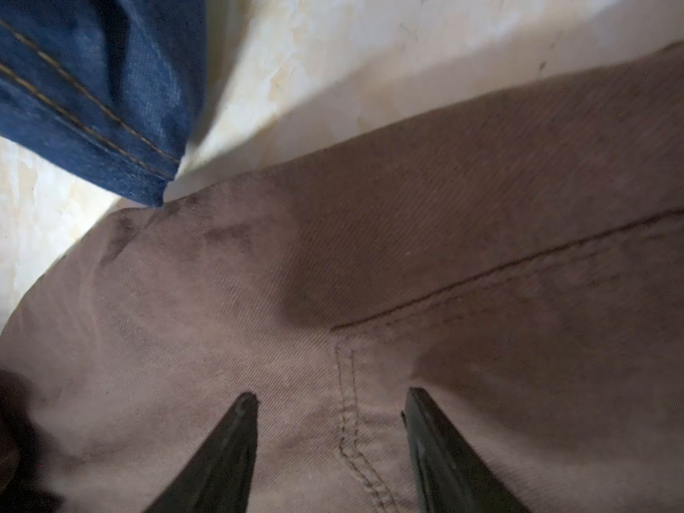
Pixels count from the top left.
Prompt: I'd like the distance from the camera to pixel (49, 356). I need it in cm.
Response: 20.2 cm.

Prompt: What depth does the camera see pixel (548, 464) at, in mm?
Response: Maybe 96 mm.

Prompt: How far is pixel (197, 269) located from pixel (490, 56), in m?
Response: About 0.133 m.

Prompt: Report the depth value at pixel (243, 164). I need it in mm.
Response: Somewhere near 133 mm.

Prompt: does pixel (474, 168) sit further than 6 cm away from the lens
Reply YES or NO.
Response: YES.

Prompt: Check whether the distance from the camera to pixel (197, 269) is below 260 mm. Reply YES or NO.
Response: YES.

